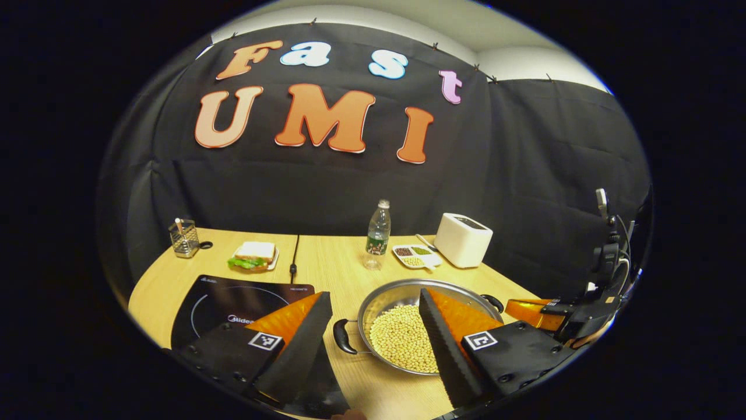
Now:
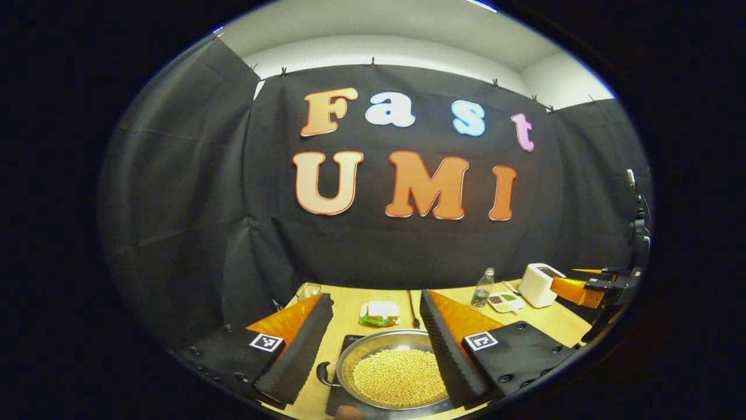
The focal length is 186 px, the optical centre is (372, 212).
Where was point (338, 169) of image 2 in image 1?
[237, 103]
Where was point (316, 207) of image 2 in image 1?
[209, 141]
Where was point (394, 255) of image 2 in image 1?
[280, 192]
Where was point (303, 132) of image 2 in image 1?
[218, 76]
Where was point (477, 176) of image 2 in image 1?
[386, 115]
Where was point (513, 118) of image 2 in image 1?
[441, 72]
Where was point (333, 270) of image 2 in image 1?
[223, 212]
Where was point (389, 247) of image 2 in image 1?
[274, 182]
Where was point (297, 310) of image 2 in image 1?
on the gripper
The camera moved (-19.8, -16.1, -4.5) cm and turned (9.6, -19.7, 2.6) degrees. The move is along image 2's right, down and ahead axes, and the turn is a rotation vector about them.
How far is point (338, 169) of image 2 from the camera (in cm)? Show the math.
Same point in image 1: (237, 103)
Lens distortion: too large to triangulate
Depth ≈ 72.2 cm
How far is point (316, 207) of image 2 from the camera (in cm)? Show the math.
Same point in image 1: (209, 141)
Lens distortion: too large to triangulate
Depth ≈ 74.9 cm
